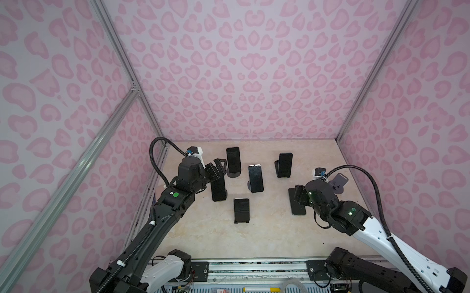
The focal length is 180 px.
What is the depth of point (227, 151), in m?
0.971
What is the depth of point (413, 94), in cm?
74.3
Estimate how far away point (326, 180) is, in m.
0.631
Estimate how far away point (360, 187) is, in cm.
106.2
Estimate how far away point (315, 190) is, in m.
0.541
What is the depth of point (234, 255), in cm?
79.4
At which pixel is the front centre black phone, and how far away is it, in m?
(240, 214), 0.839 m
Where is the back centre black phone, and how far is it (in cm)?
(233, 152), 97.0 cm
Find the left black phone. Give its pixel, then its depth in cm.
(218, 188), 90.9 cm
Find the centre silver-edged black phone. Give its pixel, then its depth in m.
(256, 181), 0.958 m
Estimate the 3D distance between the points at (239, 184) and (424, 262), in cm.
74.9
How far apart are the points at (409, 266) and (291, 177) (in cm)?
63.9
